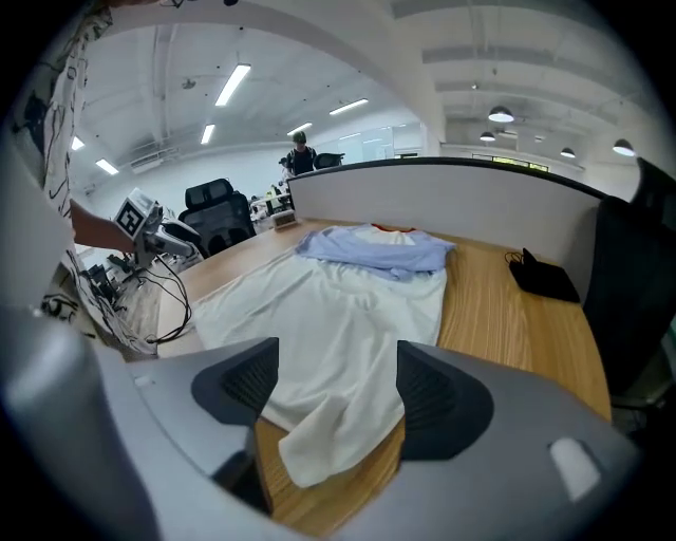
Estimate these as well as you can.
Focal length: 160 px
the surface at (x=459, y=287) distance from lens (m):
0.3
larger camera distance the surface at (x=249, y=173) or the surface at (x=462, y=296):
surface at (x=249, y=173)
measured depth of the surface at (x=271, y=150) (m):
5.1
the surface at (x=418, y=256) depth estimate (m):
0.3
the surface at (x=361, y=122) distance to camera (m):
4.1
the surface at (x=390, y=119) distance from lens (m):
3.6
